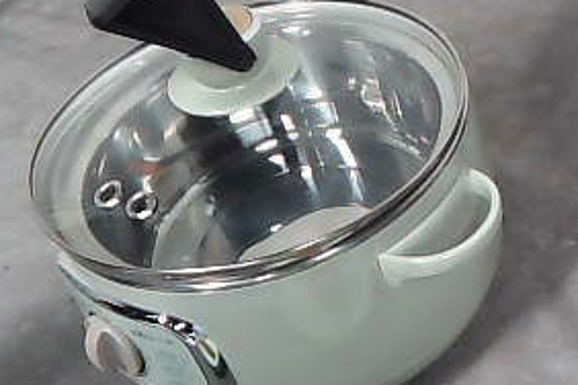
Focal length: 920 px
1. If the robot shifts sideways to the camera's left, does it go away from or toward the lid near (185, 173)?
toward
2. Suppose the image were accidentally flipped left-to-right. On which side of centre would the lid then be, right or left?
right
